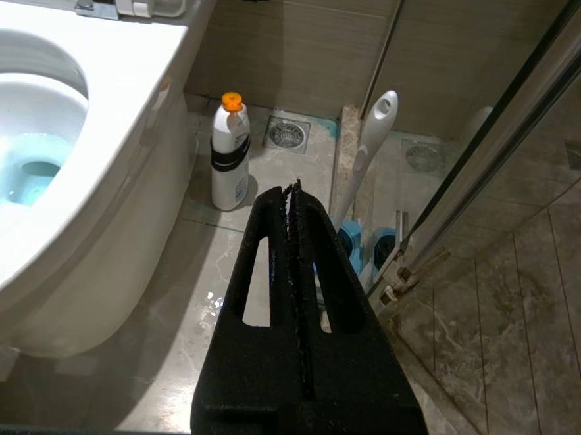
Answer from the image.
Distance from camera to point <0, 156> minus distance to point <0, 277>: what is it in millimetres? Roughly 247 millimeters.
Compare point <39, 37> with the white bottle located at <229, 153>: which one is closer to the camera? Point <39, 37>.
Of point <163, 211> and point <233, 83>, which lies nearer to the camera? Point <163, 211>.
